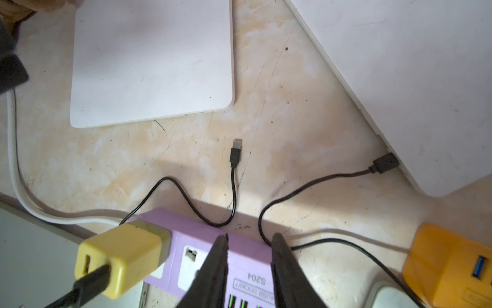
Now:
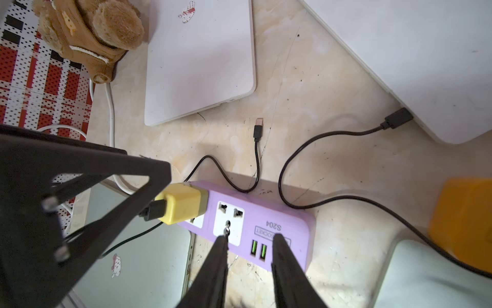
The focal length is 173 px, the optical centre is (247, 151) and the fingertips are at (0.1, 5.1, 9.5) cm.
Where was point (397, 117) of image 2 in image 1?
[385, 163]
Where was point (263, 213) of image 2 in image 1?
[243, 263]
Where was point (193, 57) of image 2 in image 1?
[150, 45]
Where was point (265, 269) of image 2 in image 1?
out of view
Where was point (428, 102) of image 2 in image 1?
[415, 152]
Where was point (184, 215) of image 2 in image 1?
[137, 279]
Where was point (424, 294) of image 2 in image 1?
out of view
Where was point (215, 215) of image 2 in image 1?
[180, 263]
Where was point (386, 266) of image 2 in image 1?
out of view
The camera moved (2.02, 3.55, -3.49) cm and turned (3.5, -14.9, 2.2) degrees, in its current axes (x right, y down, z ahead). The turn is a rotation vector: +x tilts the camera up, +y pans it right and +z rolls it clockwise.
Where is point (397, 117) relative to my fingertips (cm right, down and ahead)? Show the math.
In image 1: (385, 163)
Lens distortion: small
Without the rotation = (385, 163) rotated by (-3.5, 14.9, -2.2) degrees = (483, 171)
Parallax in x = 483 − 397 = 86 px
Pixels from centre = 483 − 247 = 236 px
Depth = (focal length × move right − pixels from centre × move ahead) ÷ parallax = (173 × 2.02 − 236 × (-3.49)) ÷ 86 = (349.46 − (-823.64)) ÷ 86 = 1173.1 ÷ 86 = 13.6 cm
Right of the camera ≈ 11.9 cm
Down from the camera ≈ -2.5 cm
From the fingertips = (right, down, depth) − fingertips = (11.9, -2.5, 13.6) − (0.1, 5.1, 9.5) = (11.8, -7.6, 4.1) cm
Would closing now pinch that exact spot? no
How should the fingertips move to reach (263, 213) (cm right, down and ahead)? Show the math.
In image 1: (243, 263)
Lens distortion: small
Without the rotation = (243, 263) rotated by (-3.5, 14.9, -2.2) degrees = (295, 282)
Parallax in y = 282 − 213 = 69 px
Pixels from centre = 282 − 151 = 131 px
Depth = (focal length × move down − pixels from centre × move ahead) ÷ parallax = (173 × 3.55 − 131 × (-3.49)) ÷ 69 = (614.15 − (-457.19)) ÷ 69 = 1071.34 ÷ 69 = 15.5 cm
Right of the camera ≈ 1.4 cm
Down from the camera ≈ 5.2 cm
From the fingertips = (right, down, depth) − fingertips = (1.4, 5.2, 15.5) − (0.1, 5.1, 9.5) = (1.3, 0.1, 6.0) cm
Would closing now pinch that exact spot? no
